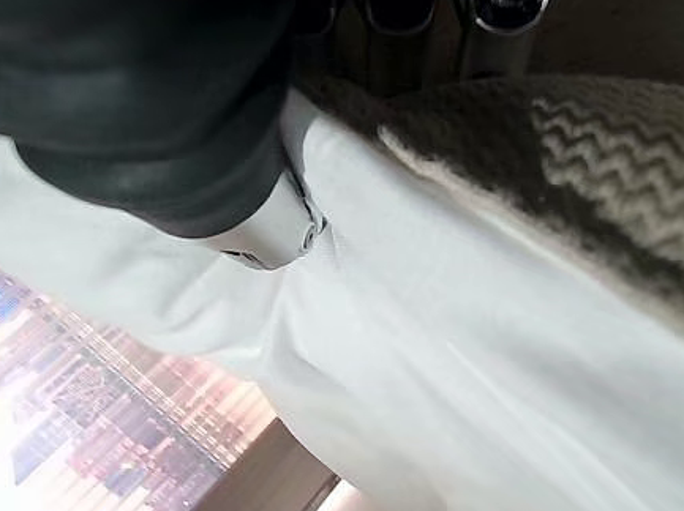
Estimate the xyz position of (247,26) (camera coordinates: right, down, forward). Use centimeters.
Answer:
(-1.3, -3.0, 6.6)

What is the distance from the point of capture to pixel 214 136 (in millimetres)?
75

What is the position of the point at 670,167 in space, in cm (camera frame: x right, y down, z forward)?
(5.1, -1.4, 8.1)

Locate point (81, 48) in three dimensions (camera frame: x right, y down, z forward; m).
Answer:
(-0.030, -0.024, 0.056)

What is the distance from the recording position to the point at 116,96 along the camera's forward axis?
63mm

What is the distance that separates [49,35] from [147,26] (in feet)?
0.034

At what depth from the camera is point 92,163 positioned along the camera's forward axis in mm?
73

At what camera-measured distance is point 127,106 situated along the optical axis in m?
0.064

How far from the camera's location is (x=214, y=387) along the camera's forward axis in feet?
3.553

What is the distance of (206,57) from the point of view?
0.065 metres

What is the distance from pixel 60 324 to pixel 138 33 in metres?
1.022

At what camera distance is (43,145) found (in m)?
0.069

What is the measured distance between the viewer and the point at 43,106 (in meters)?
0.062

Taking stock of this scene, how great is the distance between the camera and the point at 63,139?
0.067 metres
